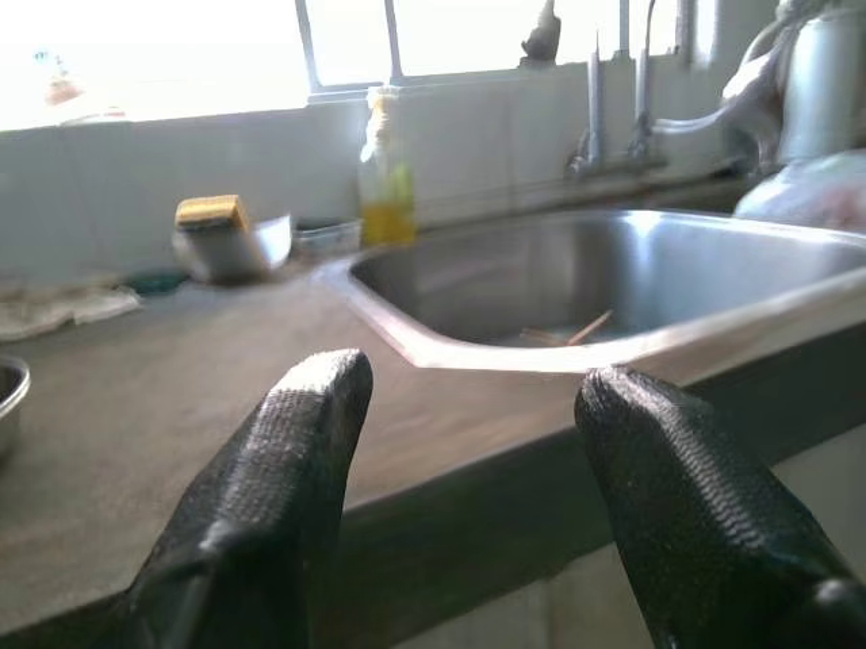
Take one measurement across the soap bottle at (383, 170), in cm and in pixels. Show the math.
Actual size ≈ 19.1 cm
Endpoints: (378, 88), (389, 242)
Size in pixels = √((389 − 378)² + (242 − 88)²) = 154 px
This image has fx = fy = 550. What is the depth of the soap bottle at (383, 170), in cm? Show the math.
Distance from the camera = focal length × actual size / size in pixels = 550 × 19.1 / 154 = 68.2 cm
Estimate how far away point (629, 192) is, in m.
0.942
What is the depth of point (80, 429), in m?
0.301
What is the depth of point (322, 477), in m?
0.069
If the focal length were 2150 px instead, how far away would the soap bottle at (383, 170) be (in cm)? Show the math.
Distance from the camera = focal length × actual size / size in pixels = 2150 × 19.1 / 154 = 266.7 cm
